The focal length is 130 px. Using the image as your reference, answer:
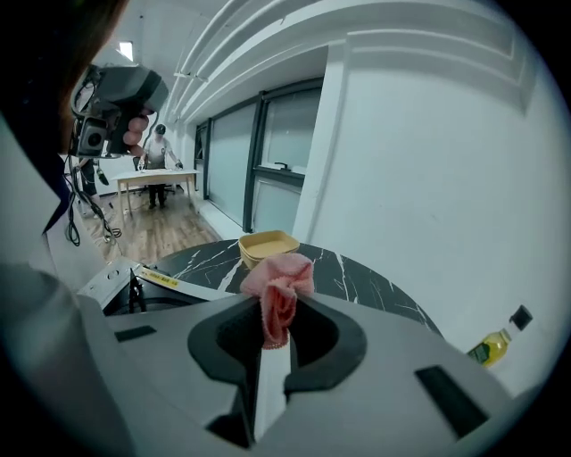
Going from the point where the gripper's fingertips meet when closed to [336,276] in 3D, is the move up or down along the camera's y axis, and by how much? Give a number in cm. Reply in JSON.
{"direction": "down", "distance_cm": 9.8}

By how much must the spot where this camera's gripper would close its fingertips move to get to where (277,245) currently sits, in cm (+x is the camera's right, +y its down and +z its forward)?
(-1.1, 1.5, 33.8)

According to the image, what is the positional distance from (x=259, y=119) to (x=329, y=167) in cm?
115.4

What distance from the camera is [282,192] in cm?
133.0

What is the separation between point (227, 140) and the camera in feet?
6.218

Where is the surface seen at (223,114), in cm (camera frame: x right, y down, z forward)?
(-104.7, -194.4, 185.9)

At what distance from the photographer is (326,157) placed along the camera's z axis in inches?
24.80

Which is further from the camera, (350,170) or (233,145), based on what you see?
(233,145)

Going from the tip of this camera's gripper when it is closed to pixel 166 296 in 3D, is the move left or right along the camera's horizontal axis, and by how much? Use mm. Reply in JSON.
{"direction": "left", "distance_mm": 156}

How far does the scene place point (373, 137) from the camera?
1.615ft

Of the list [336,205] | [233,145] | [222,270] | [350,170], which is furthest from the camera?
[233,145]

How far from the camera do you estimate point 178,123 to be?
252.5cm

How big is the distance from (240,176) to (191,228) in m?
1.093

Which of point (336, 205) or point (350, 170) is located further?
point (336, 205)

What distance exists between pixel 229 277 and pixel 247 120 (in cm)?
194.4

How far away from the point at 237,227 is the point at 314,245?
1.389m

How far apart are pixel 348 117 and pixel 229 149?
191.3cm

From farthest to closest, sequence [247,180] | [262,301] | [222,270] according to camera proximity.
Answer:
[247,180]
[222,270]
[262,301]

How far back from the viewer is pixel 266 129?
132.0cm

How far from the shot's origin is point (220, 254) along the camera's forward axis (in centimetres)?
37.5

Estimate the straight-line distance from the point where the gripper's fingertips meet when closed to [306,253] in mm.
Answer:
366

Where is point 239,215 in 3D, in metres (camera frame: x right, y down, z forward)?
(-0.659, -0.149, 1.979)

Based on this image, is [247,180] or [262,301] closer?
[262,301]

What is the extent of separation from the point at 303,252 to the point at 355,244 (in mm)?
357

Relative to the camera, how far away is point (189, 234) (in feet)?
5.534

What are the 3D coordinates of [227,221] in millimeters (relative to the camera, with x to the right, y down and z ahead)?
(-880, -56, 2024)

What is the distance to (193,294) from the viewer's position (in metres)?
0.159
